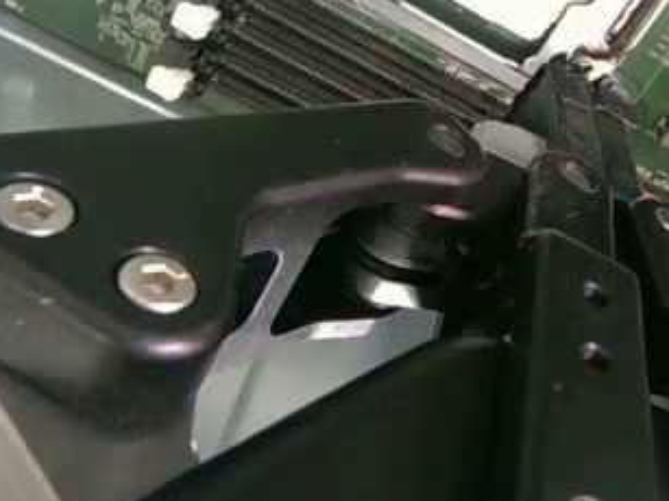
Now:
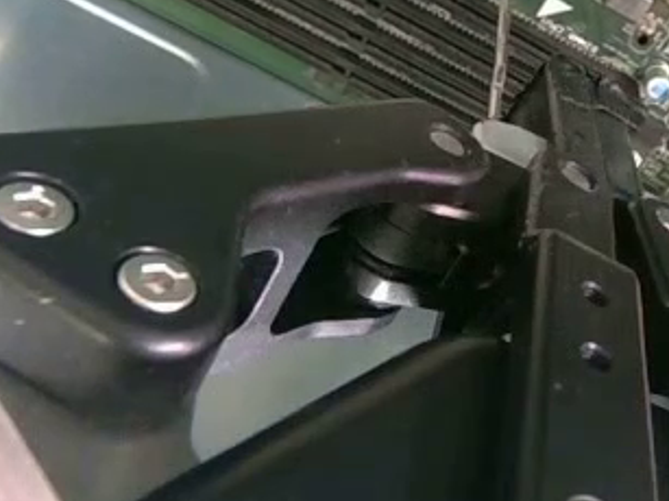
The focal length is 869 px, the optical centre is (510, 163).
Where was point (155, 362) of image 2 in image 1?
on the gripper
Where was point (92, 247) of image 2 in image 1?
on the gripper
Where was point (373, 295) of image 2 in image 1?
moved
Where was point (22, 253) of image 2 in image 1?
on the gripper
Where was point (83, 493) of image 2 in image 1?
on the gripper
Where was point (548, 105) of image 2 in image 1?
on the gripper
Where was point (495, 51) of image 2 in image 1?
hidden
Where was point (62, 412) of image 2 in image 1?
on the gripper
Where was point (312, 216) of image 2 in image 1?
on the gripper
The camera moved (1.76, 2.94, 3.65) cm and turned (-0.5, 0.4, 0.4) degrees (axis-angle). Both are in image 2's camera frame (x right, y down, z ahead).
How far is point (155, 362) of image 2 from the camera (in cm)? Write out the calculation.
Match in image 1: it moves with the camera, so can't triangulate
Depth ≈ 6.5 cm
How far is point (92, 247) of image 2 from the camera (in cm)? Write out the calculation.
Match in image 1: it moves with the camera, so can't triangulate
Depth ≈ 6.9 cm
